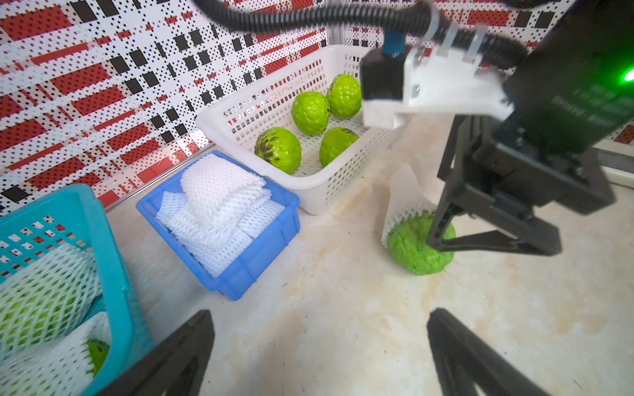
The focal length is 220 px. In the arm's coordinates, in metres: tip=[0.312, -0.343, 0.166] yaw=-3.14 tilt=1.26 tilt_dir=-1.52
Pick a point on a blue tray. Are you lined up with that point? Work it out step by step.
Blue tray: at (245, 270)
Where the gripper would land, going straight down: (345, 381)
Offset right in the image ≈ -0.100 m
Offset up in the image ≈ 0.087 m
Image right, in the arm's axes = (cos(yaw), sin(yaw)) = (cos(-3.14), sin(-3.14)) = (-1.000, -0.002)
Image up, in the arm's axes = (-sin(yaw), cos(yaw)) = (0.002, -1.000)
Move = offset right × image right + offset up × image up = -0.100 × (-1.000, -0.002) + 0.087 × (0.002, -1.000) = (0.100, -0.087) m
Goal = tip + move = (0.312, -0.343) + (0.100, -0.087) = (0.412, -0.430) m
Length of the move = √(0.100² + (-0.087)²) = 0.133 m
Lined up (within 0.02 m)? 0.133 ≥ 0.02, so no
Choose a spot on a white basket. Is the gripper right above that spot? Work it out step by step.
White basket: at (256, 109)
Where the gripper would land, going straight down: (345, 381)
Offset right in the image ≈ -0.129 m
Offset up in the image ≈ 0.364 m
Image right, in the arm's axes = (cos(yaw), sin(yaw)) = (cos(-3.14), sin(-3.14)) = (-1.000, -0.002)
Image up, in the arm's axes = (-sin(yaw), cos(yaw)) = (0.002, -1.000)
Move = offset right × image right + offset up × image up = -0.129 × (-1.000, -0.002) + 0.364 × (0.002, -1.000) = (0.130, -0.364) m
Goal = tip + move = (0.312, -0.343) + (0.130, -0.364) = (0.442, -0.707) m
Length of the move = √(0.130² + (-0.364)²) = 0.387 m
Lined up (within 0.02 m)? 0.387 ≥ 0.02, so no
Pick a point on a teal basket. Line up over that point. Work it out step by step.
Teal basket: at (64, 217)
Where the gripper would land, going straight down: (345, 381)
Offset right in the image ≈ -0.321 m
Offset up in the image ≈ 0.141 m
Image right, in the arm's axes = (cos(yaw), sin(yaw)) = (cos(-3.14), sin(-3.14)) = (-1.000, -0.002)
Image up, in the arm's axes = (-sin(yaw), cos(yaw)) = (0.002, -1.000)
Move = offset right × image right + offset up × image up = -0.321 × (-1.000, -0.002) + 0.141 × (0.002, -1.000) = (0.321, -0.140) m
Goal = tip + move = (0.312, -0.343) + (0.321, -0.140) = (0.633, -0.483) m
Length of the move = √(0.321² + (-0.140)²) = 0.350 m
Lined up before moving (within 0.02 m)? 0.350 ≥ 0.02, so no
